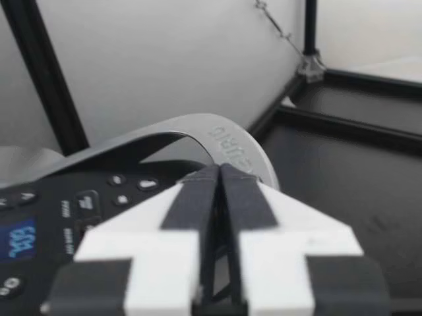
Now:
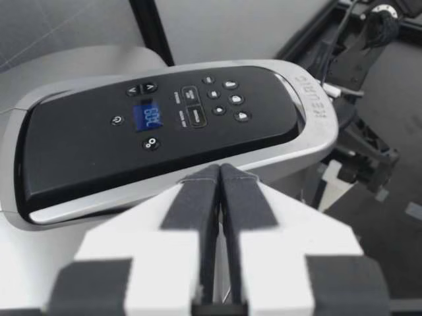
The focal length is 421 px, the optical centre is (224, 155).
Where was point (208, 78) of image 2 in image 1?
[116, 178]
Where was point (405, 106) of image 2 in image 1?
[361, 205]
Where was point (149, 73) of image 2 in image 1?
[31, 175]
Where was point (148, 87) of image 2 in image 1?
[23, 196]
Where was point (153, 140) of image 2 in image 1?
[14, 281]
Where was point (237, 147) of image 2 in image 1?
hidden
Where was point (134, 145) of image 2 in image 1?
out of view
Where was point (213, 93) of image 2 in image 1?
[122, 199]
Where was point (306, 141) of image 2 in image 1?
hidden
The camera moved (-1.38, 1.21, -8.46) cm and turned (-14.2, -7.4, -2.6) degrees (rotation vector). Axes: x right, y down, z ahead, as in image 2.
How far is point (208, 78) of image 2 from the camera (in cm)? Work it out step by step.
In image 1: (116, 178)
Lens distortion: small
Without the rotation = (116, 178) rotated by (14.2, 7.4, 2.6) degrees = (173, 70)
Disparity in x = 173 - 208 = -35 px
Pixels from centre = 173 - 224 = -51 px
Depth = (focal length * move right - pixels from centre * move ahead) / disparity = (421 * (-1.38) - (-51) * (-8.46)) / (-35) = (-580.98 - 431.46) / (-35) = -1012.44 / (-35) = 28.9 cm
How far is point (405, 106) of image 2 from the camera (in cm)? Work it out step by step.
In image 1: (361, 205)
Lens distortion: small
Without the rotation = (361, 205) rotated by (14.2, 7.4, 2.6) degrees = (424, 108)
Disparity in x = 424 - 405 = 19 px
Pixels from centre = 424 - 224 = 200 px
Depth = (focal length * move right - pixels from centre * move ahead) / disparity = (421 * (-1.38) - 200 * (-8.46)) / 19 = (-580.98 - (-1692)) / 19 = 1111.02 / 19 = 58.5 cm
